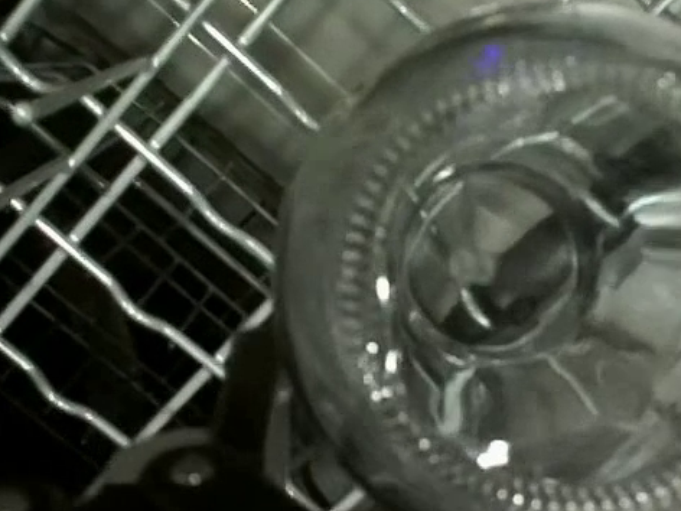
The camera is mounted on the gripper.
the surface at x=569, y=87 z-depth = 14 centimetres
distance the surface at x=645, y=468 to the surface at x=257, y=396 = 5 centimetres
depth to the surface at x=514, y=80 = 14 centimetres
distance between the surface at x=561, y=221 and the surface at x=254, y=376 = 5 centimetres
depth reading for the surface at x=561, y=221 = 15 centimetres
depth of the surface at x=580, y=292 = 15 centimetres
